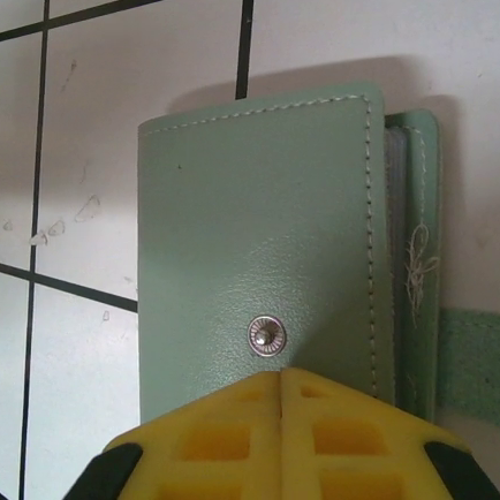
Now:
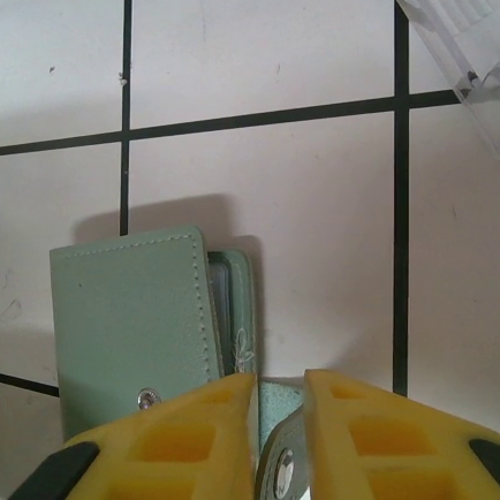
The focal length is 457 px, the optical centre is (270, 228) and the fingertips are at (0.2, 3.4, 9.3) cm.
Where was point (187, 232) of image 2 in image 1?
[357, 90]
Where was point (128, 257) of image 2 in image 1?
[257, 127]
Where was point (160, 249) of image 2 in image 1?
[311, 115]
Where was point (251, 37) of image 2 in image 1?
out of view
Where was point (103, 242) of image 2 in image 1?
[218, 108]
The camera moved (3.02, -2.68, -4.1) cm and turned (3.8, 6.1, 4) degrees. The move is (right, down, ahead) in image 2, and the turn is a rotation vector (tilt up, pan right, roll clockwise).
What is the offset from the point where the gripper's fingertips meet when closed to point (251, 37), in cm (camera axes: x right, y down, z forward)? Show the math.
Same point in image 1: out of view, so can't triangulate
Estimated depth ≈ 14.4 cm
Right of the camera = (x - centre x) * depth / focal length = (251 - 270) * 14.4 / 457 = -0.6 cm
Down from the camera = (y - centre y) * depth / focal length = (37 - 228) * 14.4 / 457 = -6.0 cm
From the fingertips = (right, down, depth) - fingertips = (-0.6, -6.0, 14.4) - (0.2, 3.4, 9.3) = (-0.8, -9.4, 5.1) cm
Between the fingers? no
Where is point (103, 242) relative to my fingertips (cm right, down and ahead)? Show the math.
Same point in image 1: (218, 108)
Lens distortion: small
With the camera's turn undone = (218, 108) rotated by (-3.8, -6.1, -4) degrees = (162, 144)
Parallax in y = 144 - 242 = -98 px
Pixels from centre = 144 - 228 = -84 px
Depth = (focal length * move down - pixels from centre * move ahead) / parallax = (457 * (-2.68) - (-84) * (-4.1)) / (-98) = (-1224.76 - 344.4) / (-98) = -1569.16 / (-98) = 16.0 cm
Right of the camera = (x - centre x) * depth / focal length = (103 - 270) * 16.0 / 457 = -5.8 cm
Down from the camera = (y - centre y) * depth / focal length = (242 - 228) * 16.0 / 457 = 0.5 cm
From the fingertips = (right, down, depth) - fingertips = (-5.8, 0.5, 16.0) - (0.2, 3.4, 9.3) = (-6.0, -2.9, 6.7) cm
Between the fingers? no
